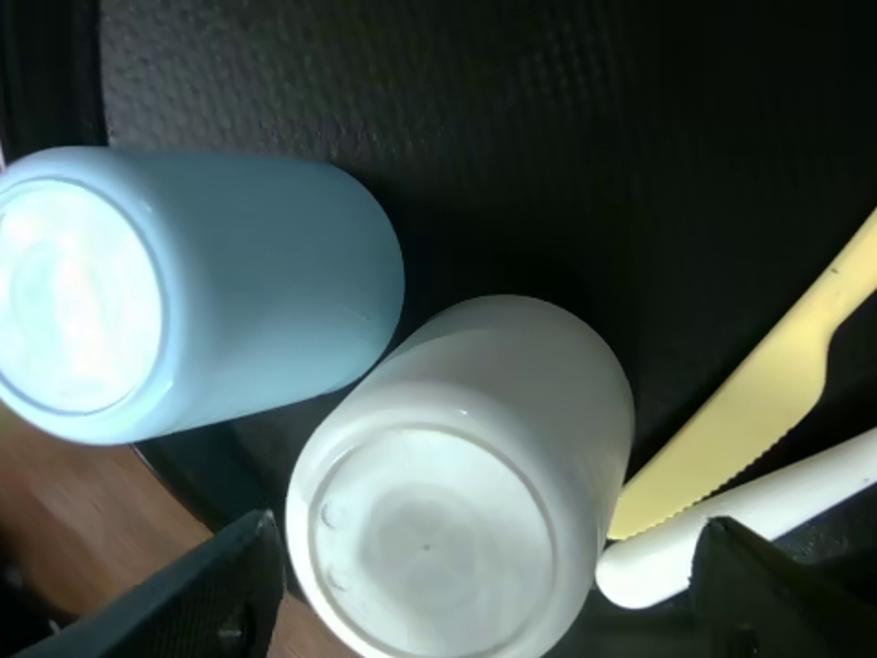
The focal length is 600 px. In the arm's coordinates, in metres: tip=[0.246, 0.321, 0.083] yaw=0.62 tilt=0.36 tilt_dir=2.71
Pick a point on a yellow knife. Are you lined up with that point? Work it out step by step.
Yellow knife: at (859, 291)
Spot straight below the gripper: (496, 521)
Offset right in the image ≈ 0.086 m
Offset up in the image ≈ 0.037 m
Image right, in the arm's axes = (cos(yaw), sin(yaw)) = (cos(0.62), sin(0.62)) = (0.814, 0.581)
Image up, in the arm's axes = (-sin(yaw), cos(yaw)) = (-0.581, 0.814)
Move = offset right · image right + offset up · image up = 0.086 · (0.814, 0.581) + 0.037 · (-0.581, 0.814) = (0.049, 0.080) m
New position = tip + move = (0.246, 0.321) + (0.049, 0.080) = (0.295, 0.401) m
Length of the move = √(0.049² + 0.080²) = 0.094 m
Lined up (within 0.02 m)? 0.094 ≥ 0.02, so no
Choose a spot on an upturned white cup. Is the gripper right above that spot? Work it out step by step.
Upturned white cup: at (455, 477)
Spot straight below the gripper: (496, 521)
Offset right in the image ≈ -0.008 m
Offset up in the image ≈ 0.007 m
Image right, in the arm's axes = (cos(yaw), sin(yaw)) = (cos(0.62), sin(0.62)) = (0.814, 0.581)
Image up, in the arm's axes = (-sin(yaw), cos(yaw)) = (-0.581, 0.814)
Move = offset right · image right + offset up · image up = -0.008 · (0.814, 0.581) + 0.007 · (-0.581, 0.814) = (-0.011, 0.001) m
New position = tip + move = (0.246, 0.321) + (-0.011, 0.001) = (0.235, 0.322) m
Length of the move = √((-0.011)² + 0.001²) = 0.011 m
Lined up (within 0.02 m)? 0.011 < 0.02, so yes
